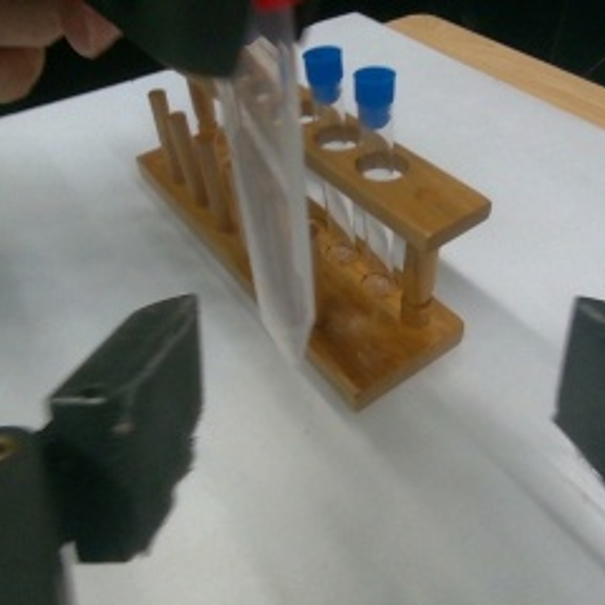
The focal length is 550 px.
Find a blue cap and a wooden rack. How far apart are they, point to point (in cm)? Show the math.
Blue cap: at (374, 79), depth ≈ 20.7 cm
Wooden rack: at (384, 328), depth ≈ 26.1 cm
Gap in the image plane ≈ 9.8 cm
Depth gap = 26.1 - 20.7 = 5.4 cm
Total distance = √(gap in the image plane² + depth gap²) = √(9.8² + 5.4²) = 11.2 cm
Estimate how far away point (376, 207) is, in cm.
21.6
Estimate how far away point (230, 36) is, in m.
0.090
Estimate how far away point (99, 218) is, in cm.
35.2
